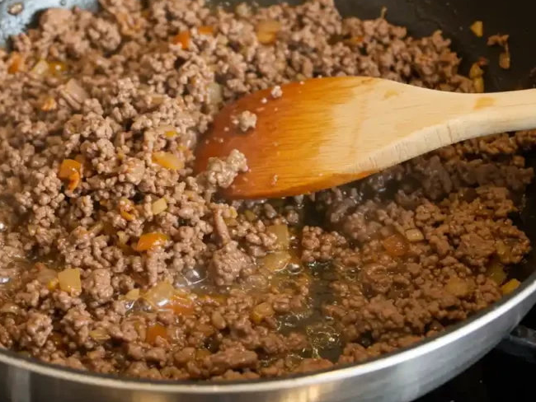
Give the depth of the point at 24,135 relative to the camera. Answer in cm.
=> Roughly 40.9 cm
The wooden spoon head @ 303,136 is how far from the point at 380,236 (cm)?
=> Roughly 4.1 cm
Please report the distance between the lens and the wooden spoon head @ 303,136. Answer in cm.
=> Roughly 39.1 cm
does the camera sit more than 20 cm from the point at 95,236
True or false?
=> True
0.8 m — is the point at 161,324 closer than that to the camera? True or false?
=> True
